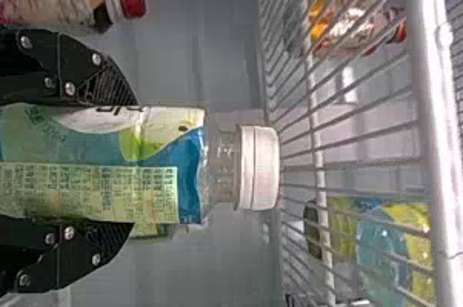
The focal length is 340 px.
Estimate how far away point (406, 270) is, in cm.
18.1
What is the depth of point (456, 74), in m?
0.500
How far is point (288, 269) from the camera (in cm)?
45.1
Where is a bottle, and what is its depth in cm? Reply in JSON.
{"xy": [139, 165], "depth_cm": 14.1}
